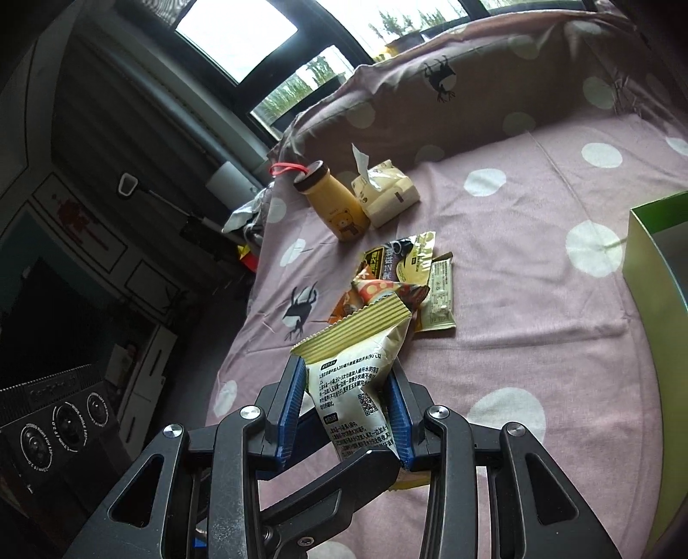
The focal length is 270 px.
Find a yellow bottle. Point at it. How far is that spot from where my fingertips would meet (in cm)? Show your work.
Where the fingertips would meet: at (344, 367), depth ≈ 12.9 cm
Yellow bottle: at (330, 198), depth ≈ 39.5 cm
Ahead = object depth − fingertip depth = 39.5 − 12.9 = 26.6 cm
Right of the fingertips ≈ -1.8 cm
Down from the fingertips ≈ -18.5 cm
Distance = √(ahead² + right² + down²) = √(26.6² + (-1.8)² + (-18.5)²) = 32.5 cm
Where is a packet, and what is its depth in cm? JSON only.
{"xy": [435, 313], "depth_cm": 24.6}
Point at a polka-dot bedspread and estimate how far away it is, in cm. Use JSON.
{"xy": [529, 129], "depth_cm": 30.5}
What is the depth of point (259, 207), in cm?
74.8
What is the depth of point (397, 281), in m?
0.306
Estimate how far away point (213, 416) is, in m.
0.375
